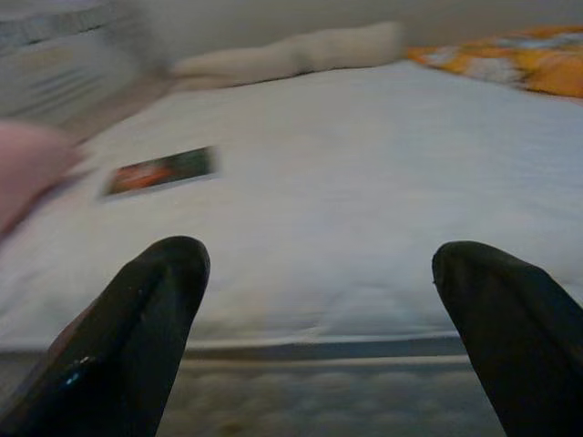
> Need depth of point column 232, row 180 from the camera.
Looks like 24.9 inches.
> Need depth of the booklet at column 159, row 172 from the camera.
Looks like 27.5 inches.
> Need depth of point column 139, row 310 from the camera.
Looks like 2.6 inches.
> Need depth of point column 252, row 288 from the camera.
Looks like 16.9 inches.
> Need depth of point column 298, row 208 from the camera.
Looks like 20.9 inches.
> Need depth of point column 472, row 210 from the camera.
Looks like 18.4 inches.
